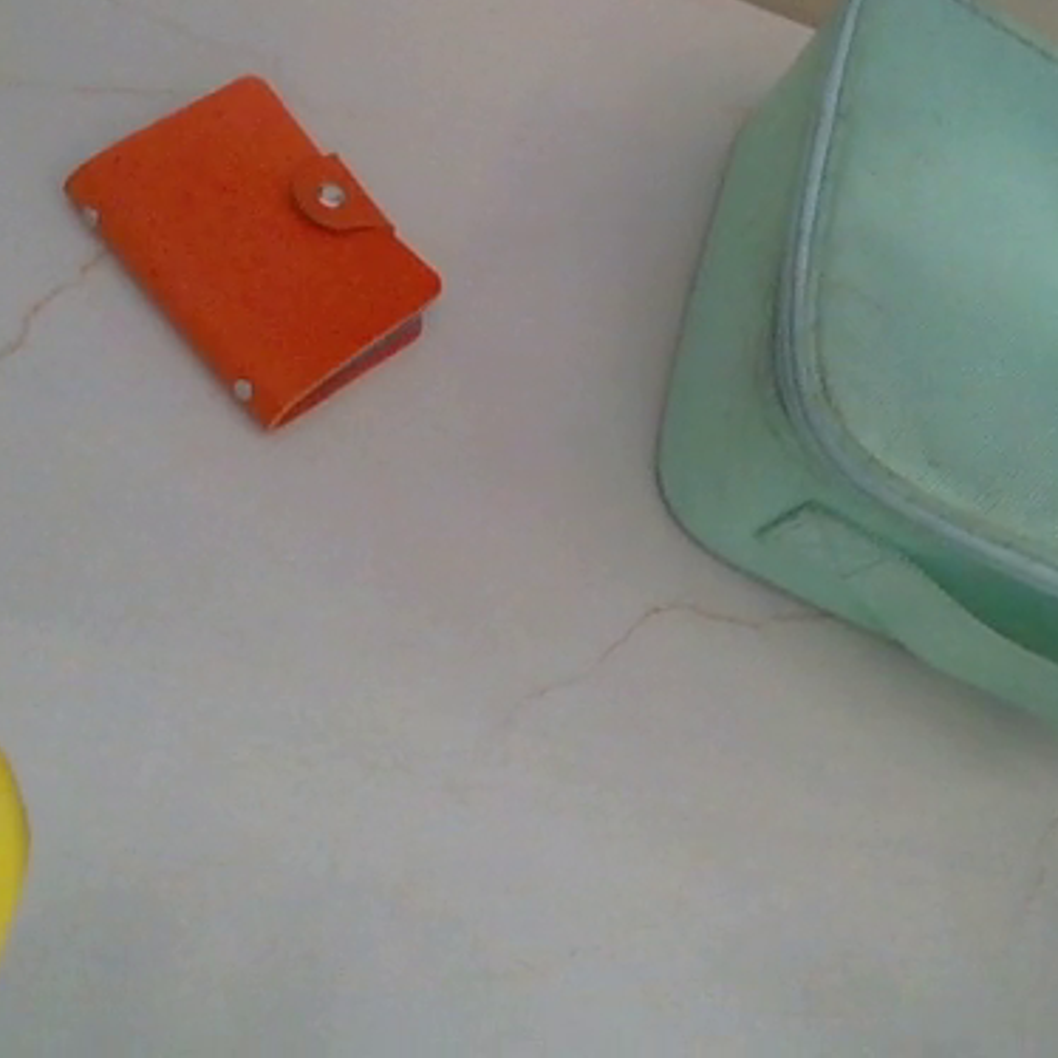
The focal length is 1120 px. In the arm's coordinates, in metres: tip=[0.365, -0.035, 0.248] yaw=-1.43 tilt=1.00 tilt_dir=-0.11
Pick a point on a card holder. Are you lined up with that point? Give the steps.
Card holder: at (250, 250)
Going straight down, the gripper lands at: (249, 926)
Offset right in the image ≈ -0.027 m
Offset up in the image ≈ 0.190 m
Image right, in the arm's axes = (cos(yaw), sin(yaw)) = (cos(-1.43), sin(-1.43)) = (0.140, -0.990)
Image up, in the arm's axes = (-sin(yaw), cos(yaw)) = (0.990, 0.140)
Move = offset right * image right + offset up * image up = -0.027 * (0.140, -0.990) + 0.190 * (0.990, 0.140) = (0.184, 0.053) m
New position = tip + move = (0.365, -0.035) + (0.184, 0.053) = (0.549, 0.018) m
Length of the move = sqrt(0.184^2 + 0.053^2) = 0.191 m
Lined up (within 0.02 m)? 0.191 >= 0.02, so no
